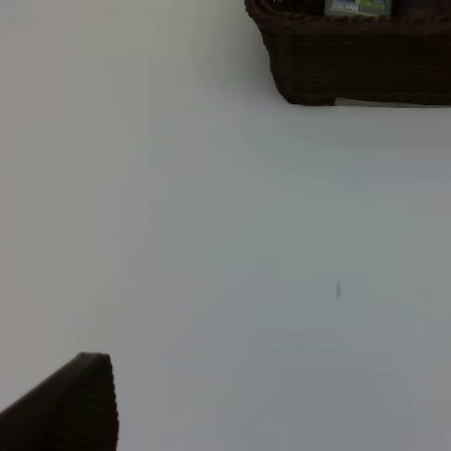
### fingertips to the dark basket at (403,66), forward component along the gripper's axis only? A rough figure will do.
Approx. 16 in.

### Sideways move to line up with the dark basket, please. A rough figure will do.
Just about 4 in to the right.

### In the camera's picture, would you move the gripper up or down to point at the dark basket?
Go up to aim at the dark basket.

